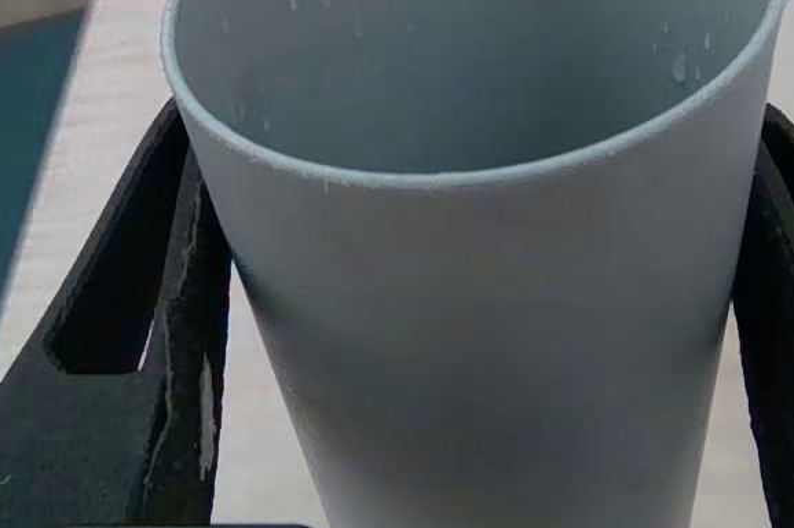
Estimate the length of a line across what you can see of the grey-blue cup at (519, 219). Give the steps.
True size ≈ 5.2 cm
Endpoints: (220, 217), (741, 222)
Size in the image = √((741 - 220)² + (222 - 217)²) = 521 px
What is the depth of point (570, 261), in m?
0.08
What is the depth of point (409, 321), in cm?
8.3
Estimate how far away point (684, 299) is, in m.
0.09
